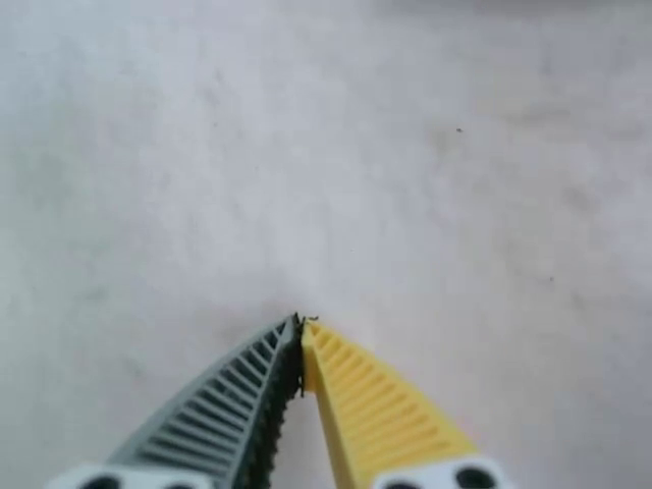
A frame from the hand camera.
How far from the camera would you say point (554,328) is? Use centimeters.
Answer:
I'd estimate 13.9 cm.
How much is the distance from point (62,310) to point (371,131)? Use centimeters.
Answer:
My estimate is 11.9 cm.
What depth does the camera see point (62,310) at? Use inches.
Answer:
I'd say 6.0 in.
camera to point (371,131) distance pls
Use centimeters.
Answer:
It's about 15.6 cm away.
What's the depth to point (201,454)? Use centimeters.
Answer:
The camera is 8.0 cm from point (201,454).
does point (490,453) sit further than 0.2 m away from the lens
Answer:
Nope.
